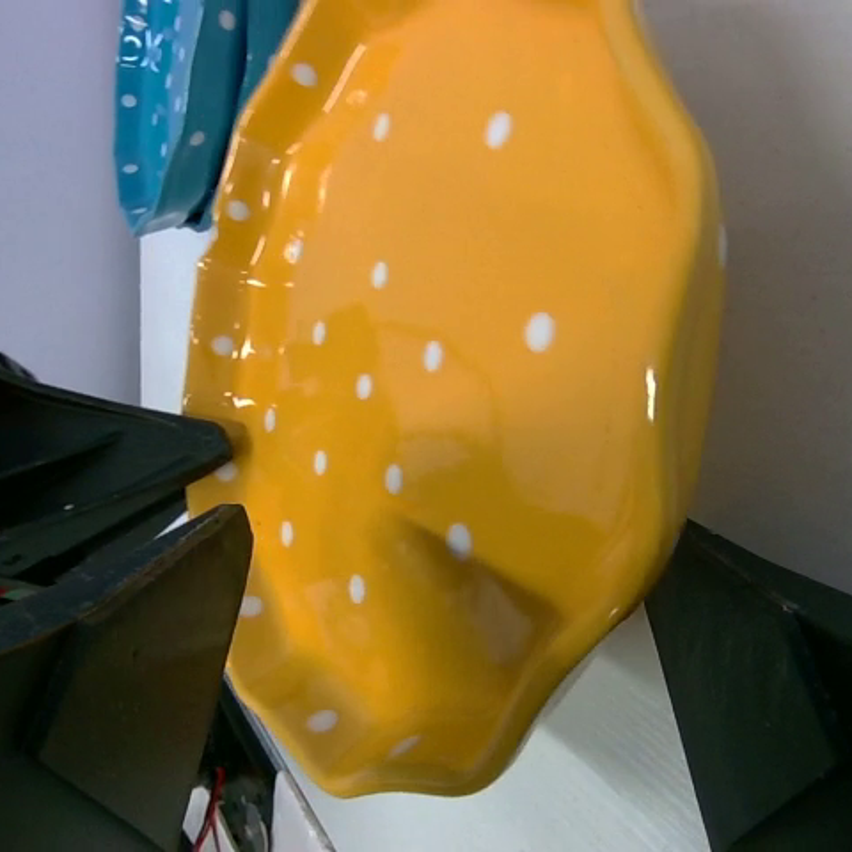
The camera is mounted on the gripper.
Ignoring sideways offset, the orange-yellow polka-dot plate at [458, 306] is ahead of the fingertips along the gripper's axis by six centimetres.
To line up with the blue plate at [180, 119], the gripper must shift left.
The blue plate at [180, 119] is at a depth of thirty centimetres.
